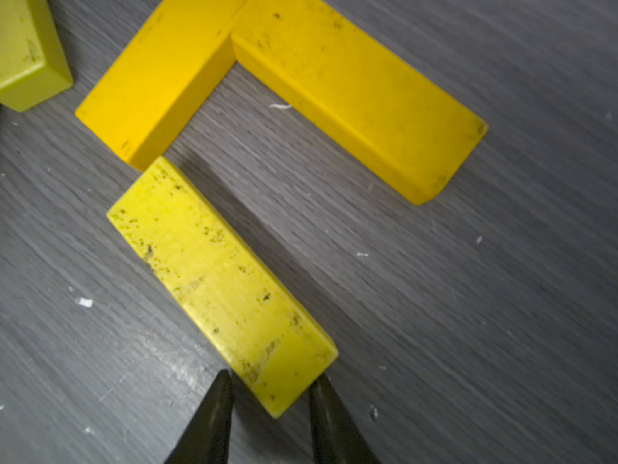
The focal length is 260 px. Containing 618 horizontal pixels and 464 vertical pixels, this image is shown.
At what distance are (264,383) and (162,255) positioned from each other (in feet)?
0.171

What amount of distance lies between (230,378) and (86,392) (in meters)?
0.063

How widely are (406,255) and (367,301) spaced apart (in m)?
0.022

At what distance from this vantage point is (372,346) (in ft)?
0.324

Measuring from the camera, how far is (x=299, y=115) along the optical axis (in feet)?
0.347

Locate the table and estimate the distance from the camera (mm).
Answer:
(480,301), 102 mm

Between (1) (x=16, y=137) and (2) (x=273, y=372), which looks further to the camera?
(1) (x=16, y=137)

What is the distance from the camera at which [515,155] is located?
107mm

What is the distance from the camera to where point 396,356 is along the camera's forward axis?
9.9 cm

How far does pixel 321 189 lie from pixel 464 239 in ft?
0.182

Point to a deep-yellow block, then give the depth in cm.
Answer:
(159,84), 9.0 cm

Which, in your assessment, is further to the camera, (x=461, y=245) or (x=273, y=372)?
(x=461, y=245)

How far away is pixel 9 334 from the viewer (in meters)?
0.093

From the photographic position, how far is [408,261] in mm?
102

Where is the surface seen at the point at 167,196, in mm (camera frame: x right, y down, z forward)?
(-50, -12, 86)

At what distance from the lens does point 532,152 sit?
0.108 meters

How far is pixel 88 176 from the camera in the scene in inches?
3.95

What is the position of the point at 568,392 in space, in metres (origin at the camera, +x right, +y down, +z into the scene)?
(0.088, 0.051, 0.100)

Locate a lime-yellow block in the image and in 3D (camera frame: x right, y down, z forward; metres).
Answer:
[219,281], at (-0.031, 0.016, 0.084)
